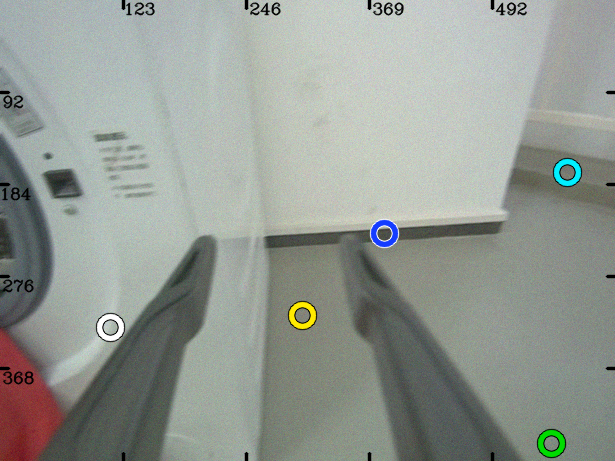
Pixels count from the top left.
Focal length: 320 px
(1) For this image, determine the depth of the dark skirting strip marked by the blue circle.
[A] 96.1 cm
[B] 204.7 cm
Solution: A
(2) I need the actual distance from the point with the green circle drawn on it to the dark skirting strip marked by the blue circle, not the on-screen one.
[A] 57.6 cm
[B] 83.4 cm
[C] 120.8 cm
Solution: A
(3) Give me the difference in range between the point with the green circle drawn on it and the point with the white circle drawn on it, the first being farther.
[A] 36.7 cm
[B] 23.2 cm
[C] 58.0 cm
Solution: B
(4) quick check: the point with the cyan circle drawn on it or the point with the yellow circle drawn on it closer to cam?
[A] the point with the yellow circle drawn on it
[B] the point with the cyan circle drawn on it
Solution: A
